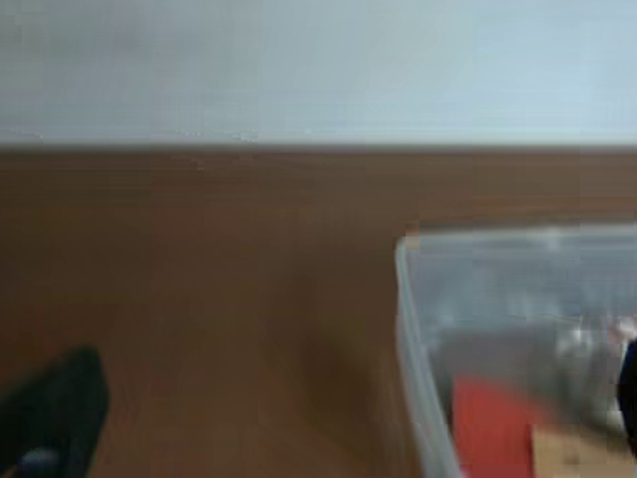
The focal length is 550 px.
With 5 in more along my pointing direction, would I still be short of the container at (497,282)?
yes
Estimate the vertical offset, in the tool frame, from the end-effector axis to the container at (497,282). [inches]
It's 7.6 in down.
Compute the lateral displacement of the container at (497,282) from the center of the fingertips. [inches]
From here, 4.0 in to the right.
